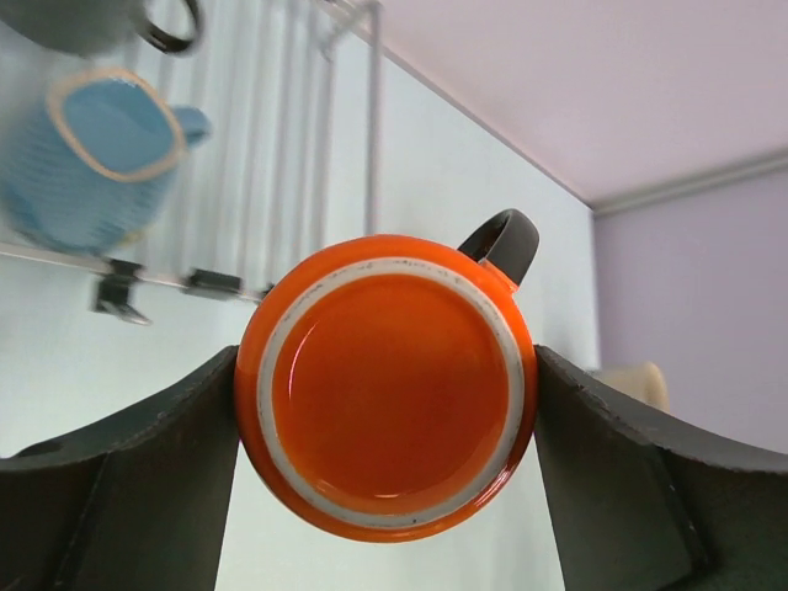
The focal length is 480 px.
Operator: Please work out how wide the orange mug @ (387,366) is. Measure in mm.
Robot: About 78 millimeters
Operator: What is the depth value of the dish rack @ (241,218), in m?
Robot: About 0.41 meters
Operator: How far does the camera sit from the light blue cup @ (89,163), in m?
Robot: About 0.21 meters
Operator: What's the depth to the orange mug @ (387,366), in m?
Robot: About 0.13 meters
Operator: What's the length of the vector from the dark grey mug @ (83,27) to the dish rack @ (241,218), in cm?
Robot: About 17 centimeters
